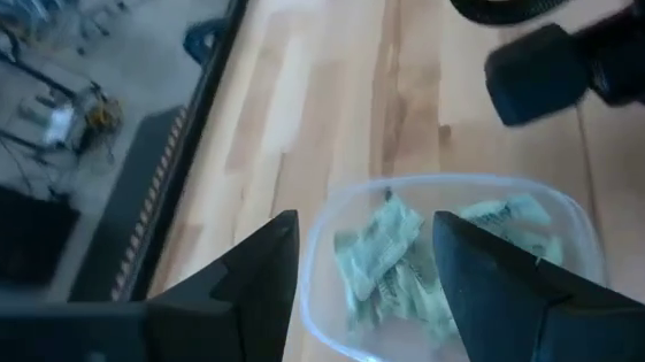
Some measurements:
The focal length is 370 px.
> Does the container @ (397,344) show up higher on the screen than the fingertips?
No.
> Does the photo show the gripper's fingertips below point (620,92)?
Yes.
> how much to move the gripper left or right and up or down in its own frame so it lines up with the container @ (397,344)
The gripper should go 0.03 meters right and 0.12 meters down.
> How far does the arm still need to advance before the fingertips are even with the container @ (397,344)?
Roughly 0.07 meters.
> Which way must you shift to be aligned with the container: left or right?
From what I can see, right.
